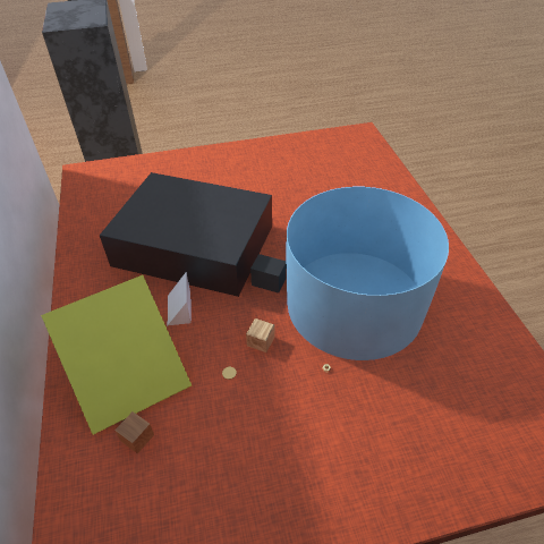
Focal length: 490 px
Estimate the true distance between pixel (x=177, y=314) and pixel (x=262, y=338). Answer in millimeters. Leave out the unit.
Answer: 138
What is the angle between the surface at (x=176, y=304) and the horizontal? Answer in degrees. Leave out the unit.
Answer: 55
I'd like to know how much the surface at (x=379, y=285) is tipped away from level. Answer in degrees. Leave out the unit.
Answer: 0
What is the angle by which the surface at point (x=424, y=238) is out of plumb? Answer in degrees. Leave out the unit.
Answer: 1
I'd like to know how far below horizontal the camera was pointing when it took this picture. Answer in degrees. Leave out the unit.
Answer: 46
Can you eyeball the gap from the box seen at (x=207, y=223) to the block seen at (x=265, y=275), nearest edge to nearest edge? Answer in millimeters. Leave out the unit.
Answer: 11
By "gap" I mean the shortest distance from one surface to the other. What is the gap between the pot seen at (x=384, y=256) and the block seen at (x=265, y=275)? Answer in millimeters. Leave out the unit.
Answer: 12
